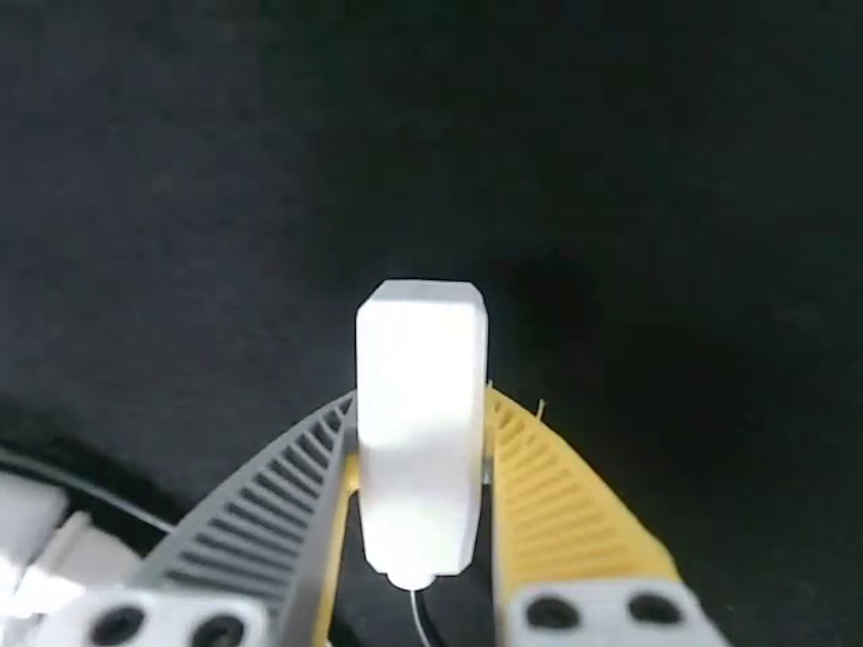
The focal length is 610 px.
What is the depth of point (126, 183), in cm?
12.8
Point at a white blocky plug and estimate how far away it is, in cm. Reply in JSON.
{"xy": [420, 356], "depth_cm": 10.3}
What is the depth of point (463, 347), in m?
0.102
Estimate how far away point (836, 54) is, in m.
0.116
